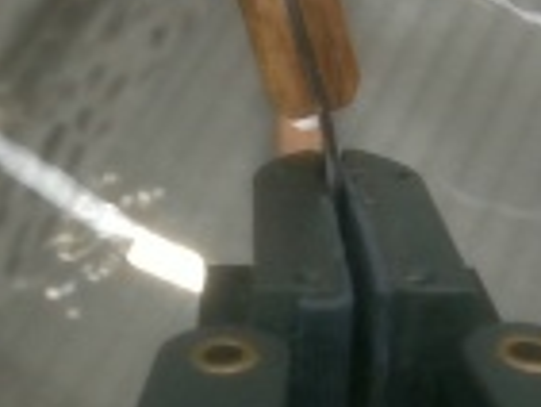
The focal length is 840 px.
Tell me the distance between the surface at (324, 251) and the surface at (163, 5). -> 145 mm.
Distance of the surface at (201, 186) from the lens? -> 231 mm.
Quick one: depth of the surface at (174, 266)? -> 222 mm.
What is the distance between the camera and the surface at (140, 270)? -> 221 mm.
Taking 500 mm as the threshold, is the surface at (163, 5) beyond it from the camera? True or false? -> False.
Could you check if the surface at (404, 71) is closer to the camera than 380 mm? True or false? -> True.
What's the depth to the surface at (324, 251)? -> 86 mm.
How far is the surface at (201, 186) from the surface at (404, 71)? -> 70 mm.
